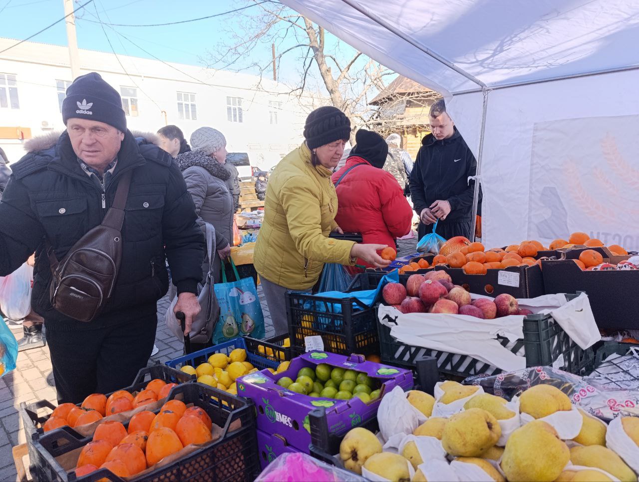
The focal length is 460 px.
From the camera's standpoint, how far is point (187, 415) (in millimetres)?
1715

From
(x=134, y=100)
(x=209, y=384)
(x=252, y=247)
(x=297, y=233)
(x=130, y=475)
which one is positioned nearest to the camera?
(x=130, y=475)

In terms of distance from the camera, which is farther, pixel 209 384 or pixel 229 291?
pixel 229 291

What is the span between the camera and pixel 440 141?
4.96 meters

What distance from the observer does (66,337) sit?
240 cm

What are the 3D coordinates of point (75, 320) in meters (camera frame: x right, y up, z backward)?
(-1.25, -0.41, -2.38)

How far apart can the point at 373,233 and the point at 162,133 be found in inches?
133

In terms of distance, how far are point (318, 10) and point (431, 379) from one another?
269cm

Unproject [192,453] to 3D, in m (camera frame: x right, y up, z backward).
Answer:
(-0.42, -0.70, -1.54)

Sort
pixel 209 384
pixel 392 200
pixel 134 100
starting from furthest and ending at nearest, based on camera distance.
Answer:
1. pixel 134 100
2. pixel 392 200
3. pixel 209 384

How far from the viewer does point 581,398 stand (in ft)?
5.16

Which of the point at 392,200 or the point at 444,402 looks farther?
the point at 392,200

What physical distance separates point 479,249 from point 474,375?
115 cm

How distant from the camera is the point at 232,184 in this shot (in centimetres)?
723

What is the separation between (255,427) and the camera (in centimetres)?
173

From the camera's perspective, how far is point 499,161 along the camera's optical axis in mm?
4516

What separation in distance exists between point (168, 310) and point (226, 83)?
1214 inches

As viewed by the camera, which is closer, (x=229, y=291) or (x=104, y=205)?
(x=104, y=205)

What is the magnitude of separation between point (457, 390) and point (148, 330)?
1.81 m

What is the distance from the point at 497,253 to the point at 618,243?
1883 mm

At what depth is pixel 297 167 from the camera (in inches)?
112

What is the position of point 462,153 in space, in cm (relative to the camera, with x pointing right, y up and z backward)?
(150, 91, -487)

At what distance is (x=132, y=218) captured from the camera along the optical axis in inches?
93.7
